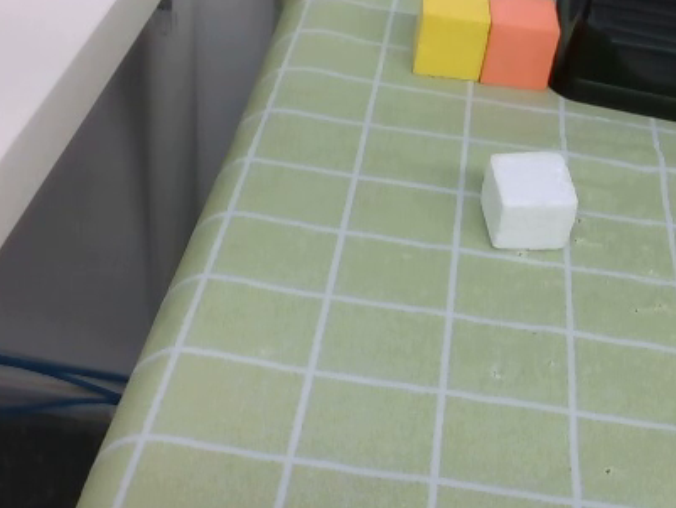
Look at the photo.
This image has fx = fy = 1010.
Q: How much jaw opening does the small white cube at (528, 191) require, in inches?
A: Approximately 1.7in.
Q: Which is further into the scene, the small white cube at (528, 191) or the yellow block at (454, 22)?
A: The yellow block.
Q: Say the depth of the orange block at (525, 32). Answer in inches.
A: Approximately 21.1in.
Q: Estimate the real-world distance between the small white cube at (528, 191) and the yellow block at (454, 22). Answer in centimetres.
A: Approximately 13.4cm.
